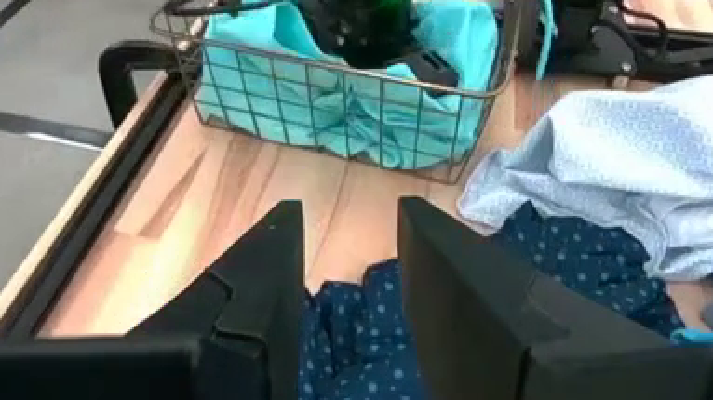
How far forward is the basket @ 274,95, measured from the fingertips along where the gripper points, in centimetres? 38.5 centimetres from the fingertips.
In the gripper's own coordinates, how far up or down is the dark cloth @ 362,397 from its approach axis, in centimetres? You'd move 19.0 centimetres down.
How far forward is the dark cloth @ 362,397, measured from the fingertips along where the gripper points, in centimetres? 15.4 centimetres from the fingertips.
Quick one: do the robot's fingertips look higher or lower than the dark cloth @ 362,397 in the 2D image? The robot's fingertips are higher in the 2D image.
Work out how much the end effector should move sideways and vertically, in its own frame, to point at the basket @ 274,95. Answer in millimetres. Move 34 millimetres left and 95 millimetres down.
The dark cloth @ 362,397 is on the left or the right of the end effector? For the dark cloth @ 362,397, it's right.
